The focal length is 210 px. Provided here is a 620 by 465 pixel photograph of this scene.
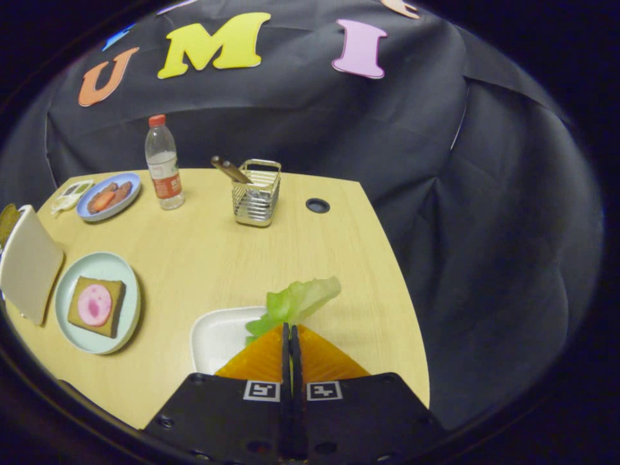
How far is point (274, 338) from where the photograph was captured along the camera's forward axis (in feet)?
0.378

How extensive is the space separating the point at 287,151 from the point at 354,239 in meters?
0.428

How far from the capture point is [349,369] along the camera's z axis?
0.079 metres

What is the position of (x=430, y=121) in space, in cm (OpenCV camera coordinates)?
(44.2, -45.3, 54.2)

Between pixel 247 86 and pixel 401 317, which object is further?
pixel 247 86

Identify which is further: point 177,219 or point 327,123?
point 327,123

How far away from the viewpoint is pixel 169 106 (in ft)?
1.410

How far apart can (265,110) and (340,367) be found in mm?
691

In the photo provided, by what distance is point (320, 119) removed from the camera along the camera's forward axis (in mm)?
571

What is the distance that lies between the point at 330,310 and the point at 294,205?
11.07 inches

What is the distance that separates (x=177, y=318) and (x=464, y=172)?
2.803 feet

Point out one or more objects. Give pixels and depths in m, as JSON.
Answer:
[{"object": "table", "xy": [210, 258], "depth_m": 0.315}, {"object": "booth wall", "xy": [391, 161], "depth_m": 0.690}]

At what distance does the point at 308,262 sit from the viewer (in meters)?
0.351

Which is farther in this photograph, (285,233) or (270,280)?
(285,233)

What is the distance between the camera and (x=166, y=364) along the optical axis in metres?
0.158

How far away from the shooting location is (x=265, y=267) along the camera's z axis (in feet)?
1.065

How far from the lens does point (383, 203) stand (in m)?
0.820

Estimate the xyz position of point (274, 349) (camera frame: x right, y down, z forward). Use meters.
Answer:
(-0.019, 0.077, 0.099)
